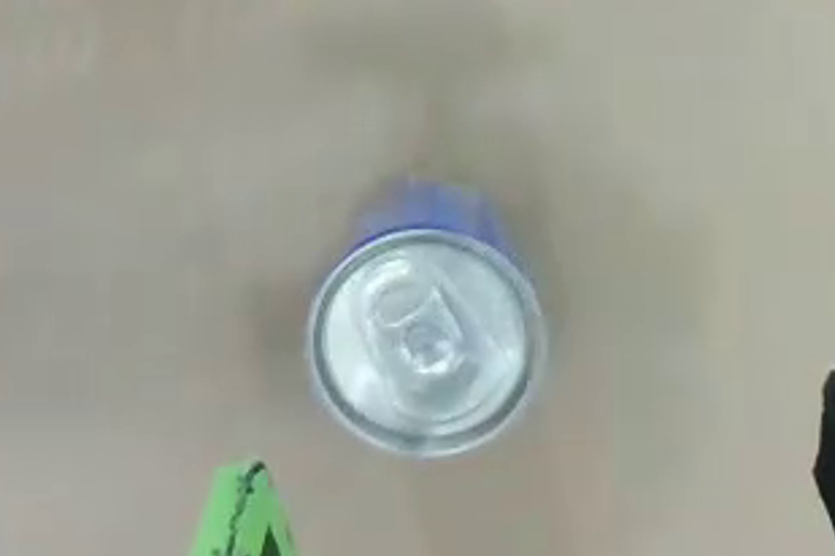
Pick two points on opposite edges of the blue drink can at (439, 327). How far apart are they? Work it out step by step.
Real size ≈ 5.2 cm
Opposite edges: (336, 267), (537, 384)
Size in pixels = sqrt((537 - 336)^2 + (384 - 267)^2) = 233 px
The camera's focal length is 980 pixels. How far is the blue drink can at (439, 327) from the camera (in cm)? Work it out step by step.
Depth = focal length * real size / size in pixels = 980 * 5.2 / 233 = 21.9 cm
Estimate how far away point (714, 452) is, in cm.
35.6
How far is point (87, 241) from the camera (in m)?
0.336
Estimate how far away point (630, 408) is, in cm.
35.2
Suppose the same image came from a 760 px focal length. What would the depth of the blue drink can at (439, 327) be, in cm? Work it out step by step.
Depth = focal length * real size / size in pixels = 760 * 5.2 / 233 = 17.0 cm
